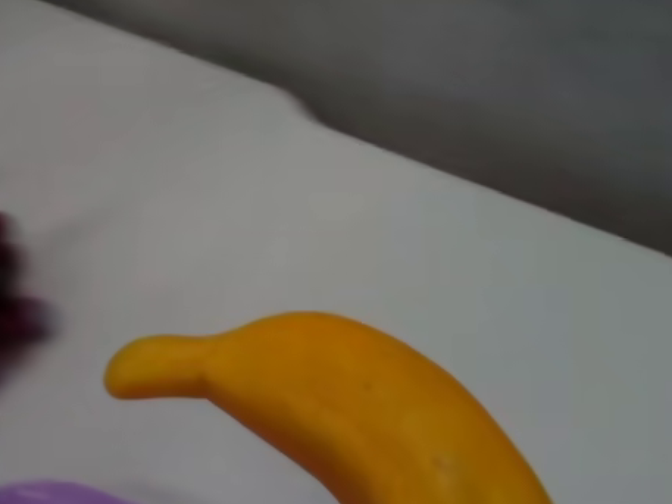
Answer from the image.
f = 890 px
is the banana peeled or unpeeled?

unpeeled

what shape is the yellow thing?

long and curved, with a narrow stem

What's the depth of the surface at (87, 301) in this frame? Use cm. Number only.

45.6

Tell me how far into the scene the white table at (406, 265) sits, measured from the camera. Use cm. Number only.

49.2

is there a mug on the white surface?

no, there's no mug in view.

